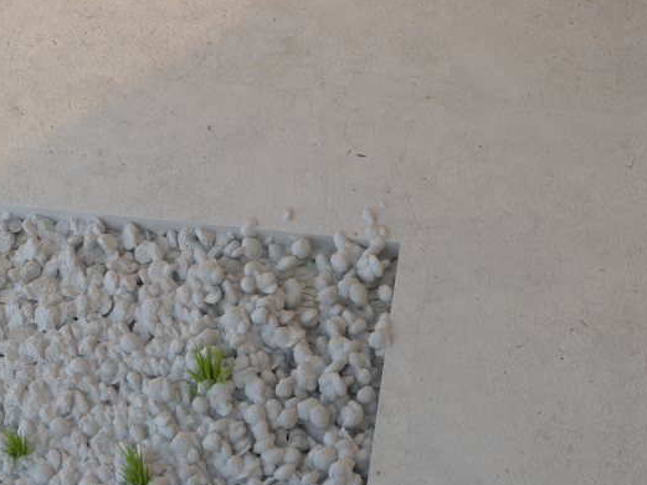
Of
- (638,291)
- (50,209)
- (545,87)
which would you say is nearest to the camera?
(638,291)

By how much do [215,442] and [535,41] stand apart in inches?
48.4

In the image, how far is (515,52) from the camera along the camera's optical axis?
252 centimetres

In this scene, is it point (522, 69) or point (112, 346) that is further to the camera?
point (522, 69)

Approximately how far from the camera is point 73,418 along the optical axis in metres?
2.01

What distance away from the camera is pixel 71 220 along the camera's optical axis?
7.51ft

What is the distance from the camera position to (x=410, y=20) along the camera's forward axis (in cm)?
260

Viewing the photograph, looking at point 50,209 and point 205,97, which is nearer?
point 50,209

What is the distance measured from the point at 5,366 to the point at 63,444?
0.72 ft

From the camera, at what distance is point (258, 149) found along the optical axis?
2365 millimetres

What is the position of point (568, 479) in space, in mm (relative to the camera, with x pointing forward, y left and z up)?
(1872, -417, -404)

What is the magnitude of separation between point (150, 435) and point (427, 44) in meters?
1.13

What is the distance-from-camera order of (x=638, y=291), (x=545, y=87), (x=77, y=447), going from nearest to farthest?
(x=77, y=447)
(x=638, y=291)
(x=545, y=87)

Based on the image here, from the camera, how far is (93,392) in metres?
2.03

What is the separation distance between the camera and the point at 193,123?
7.93 ft

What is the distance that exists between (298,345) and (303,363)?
41mm

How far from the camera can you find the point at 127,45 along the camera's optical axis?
102 inches

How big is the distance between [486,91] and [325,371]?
80 centimetres

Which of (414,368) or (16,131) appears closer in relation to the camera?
(414,368)

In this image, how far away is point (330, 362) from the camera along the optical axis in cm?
207

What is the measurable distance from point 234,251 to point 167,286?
15 centimetres

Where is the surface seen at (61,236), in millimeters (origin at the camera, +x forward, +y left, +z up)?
(2290, 551, 12)

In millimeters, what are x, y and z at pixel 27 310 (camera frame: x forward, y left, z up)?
(2137, 582, -133)
